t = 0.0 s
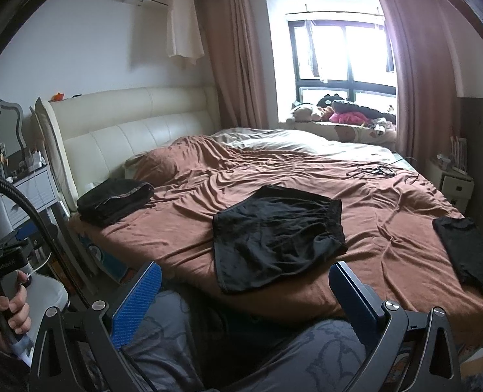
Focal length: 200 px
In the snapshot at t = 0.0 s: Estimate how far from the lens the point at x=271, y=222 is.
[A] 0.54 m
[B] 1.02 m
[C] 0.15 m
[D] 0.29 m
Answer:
A
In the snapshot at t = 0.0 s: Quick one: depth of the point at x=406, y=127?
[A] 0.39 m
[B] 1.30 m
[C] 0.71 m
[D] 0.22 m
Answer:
B
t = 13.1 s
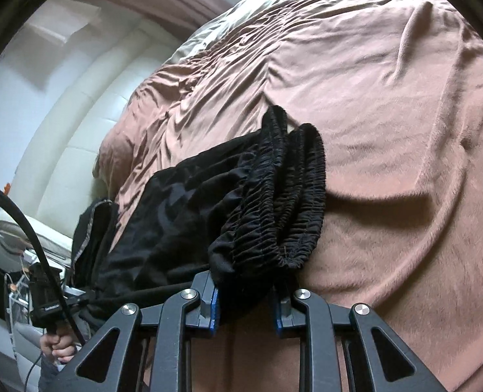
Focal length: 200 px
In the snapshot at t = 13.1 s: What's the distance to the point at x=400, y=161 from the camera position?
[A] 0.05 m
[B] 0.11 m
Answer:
B
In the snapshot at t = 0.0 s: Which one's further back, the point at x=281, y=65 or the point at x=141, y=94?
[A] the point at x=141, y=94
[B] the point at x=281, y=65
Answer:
B
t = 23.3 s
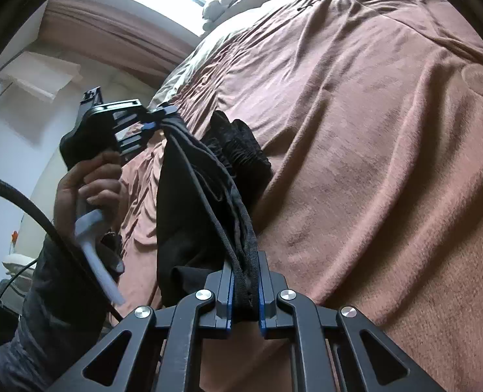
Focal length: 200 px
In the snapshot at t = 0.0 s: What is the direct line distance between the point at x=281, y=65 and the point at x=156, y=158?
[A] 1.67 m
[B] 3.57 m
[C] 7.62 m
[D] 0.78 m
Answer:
A
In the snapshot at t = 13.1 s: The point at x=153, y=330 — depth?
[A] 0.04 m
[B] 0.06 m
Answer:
B
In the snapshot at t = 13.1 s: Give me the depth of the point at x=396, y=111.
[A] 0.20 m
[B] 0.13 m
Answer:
B
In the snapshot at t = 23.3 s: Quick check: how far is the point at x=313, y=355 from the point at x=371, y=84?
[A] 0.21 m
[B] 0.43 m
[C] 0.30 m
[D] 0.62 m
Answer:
A
